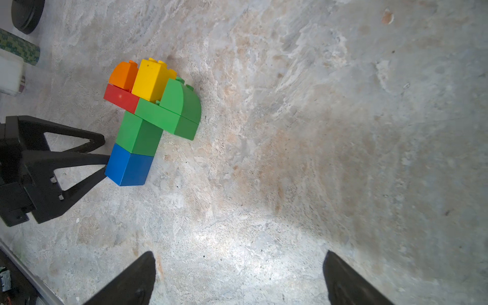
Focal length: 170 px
- Check which is nearer my gripper tips — the red bar at pixel x=121, y=97 or the small green brick at pixel x=139, y=136.
= small green brick
- The gripper tips — how far from the blue brick at pixel x=127, y=166 in cm?
= 17.5
- Left or right of the claw is the yellow brick at pixel x=153, y=74?
= left
- Based on the wrist camera, what up or down move of the end effector aligns it with the yellow brick at pixel x=153, y=74 in cm?
= 8.4 up
- Would moving the gripper 5.9 cm in its pointing direction leave it still before the yellow brick at pixel x=153, y=74? Return a boolean.
= True
